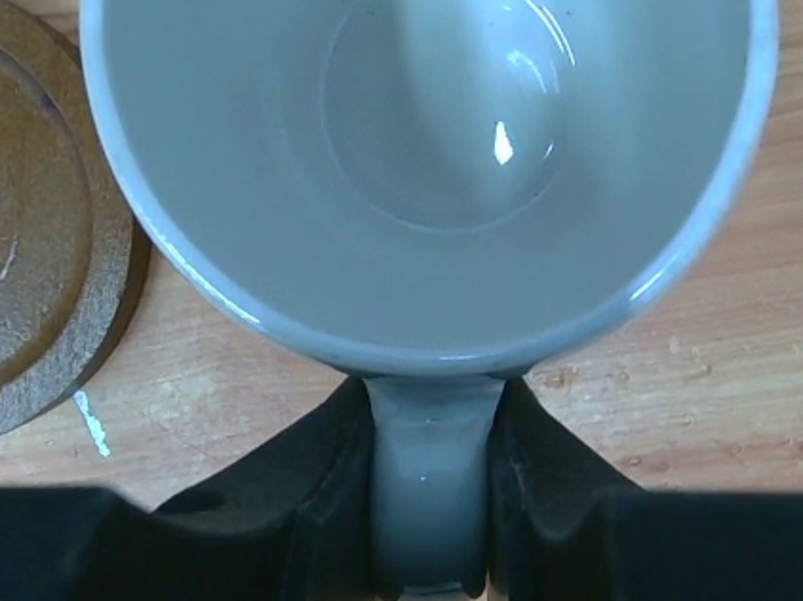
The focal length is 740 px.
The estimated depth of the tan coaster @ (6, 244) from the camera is 17 cm.
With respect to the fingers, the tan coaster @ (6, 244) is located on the left.
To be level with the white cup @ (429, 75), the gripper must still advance 4 cm.
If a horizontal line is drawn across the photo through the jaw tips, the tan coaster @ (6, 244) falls above it.
